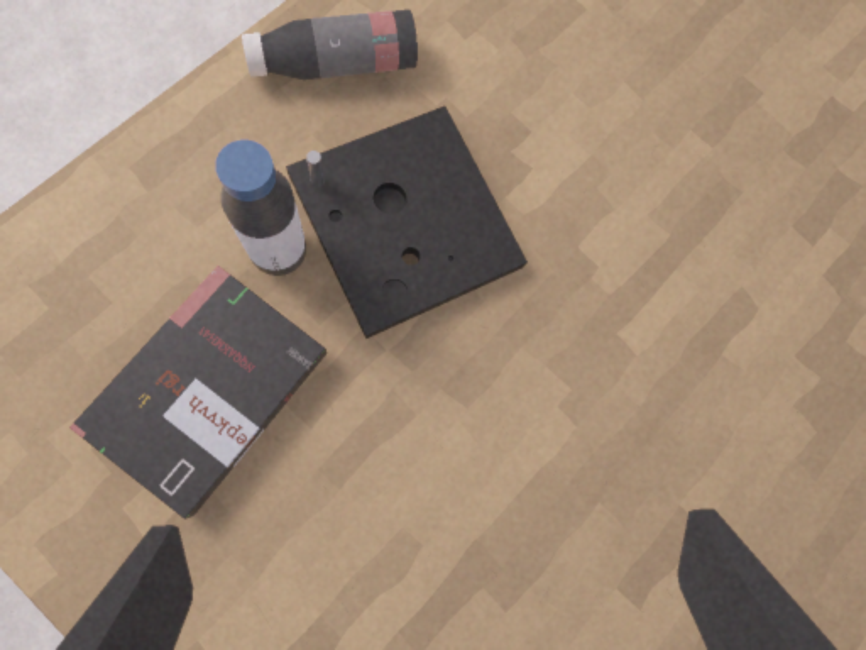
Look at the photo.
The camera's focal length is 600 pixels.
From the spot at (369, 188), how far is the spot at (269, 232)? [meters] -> 0.114
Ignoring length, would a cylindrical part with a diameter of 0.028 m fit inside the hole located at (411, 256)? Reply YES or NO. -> NO
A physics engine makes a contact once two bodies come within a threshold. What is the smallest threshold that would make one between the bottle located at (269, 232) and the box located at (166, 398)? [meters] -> 0.018
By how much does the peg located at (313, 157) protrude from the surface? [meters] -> 0.039
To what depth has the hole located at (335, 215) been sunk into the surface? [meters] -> 0.005
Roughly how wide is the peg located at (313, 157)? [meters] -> 0.009
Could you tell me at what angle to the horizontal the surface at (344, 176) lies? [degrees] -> 0
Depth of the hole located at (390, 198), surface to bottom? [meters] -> 0.010
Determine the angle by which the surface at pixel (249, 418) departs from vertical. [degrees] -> 90
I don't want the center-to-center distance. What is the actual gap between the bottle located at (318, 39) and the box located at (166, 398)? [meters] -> 0.154
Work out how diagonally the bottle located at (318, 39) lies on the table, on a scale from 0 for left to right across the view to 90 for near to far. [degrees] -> 12
